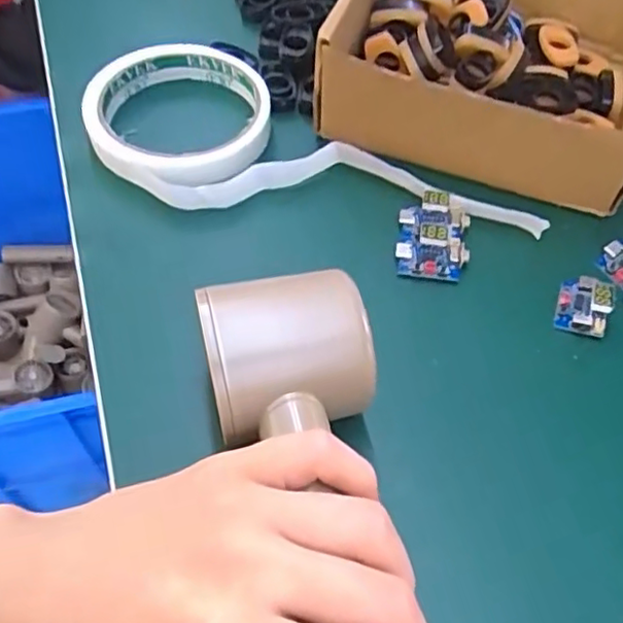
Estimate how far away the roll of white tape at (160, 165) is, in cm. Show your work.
Endpoints: (81, 112), (271, 112)
True size ≈ 9.7 cm
Size in the image = 271 - 81 = 190 px
Focal length ≈ 660 px
Depth = focal length × true size / size in the image = 660 × 9.7 / 190 = 33.7 cm
